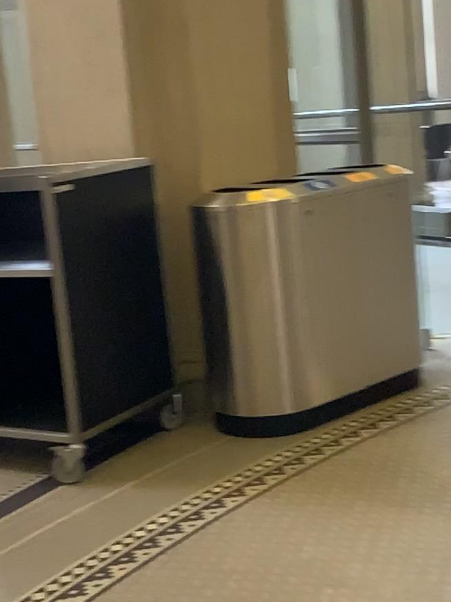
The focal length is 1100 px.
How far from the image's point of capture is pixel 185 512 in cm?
384

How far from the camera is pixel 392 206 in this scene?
15.8 ft

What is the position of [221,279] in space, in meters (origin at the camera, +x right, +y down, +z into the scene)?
(-0.02, -0.09, 4.51)

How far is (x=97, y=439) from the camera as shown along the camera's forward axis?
177 inches

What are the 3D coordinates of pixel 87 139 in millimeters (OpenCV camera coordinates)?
(-618, -722, 4884)

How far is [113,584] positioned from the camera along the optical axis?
3300mm

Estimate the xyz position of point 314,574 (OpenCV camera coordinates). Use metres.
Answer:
(0.26, 0.80, 3.26)

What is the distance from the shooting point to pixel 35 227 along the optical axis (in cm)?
429

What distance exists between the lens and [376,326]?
190 inches

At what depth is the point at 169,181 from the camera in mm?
4940

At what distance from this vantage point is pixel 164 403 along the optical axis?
15.9ft

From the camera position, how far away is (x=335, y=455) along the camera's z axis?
4.29 m
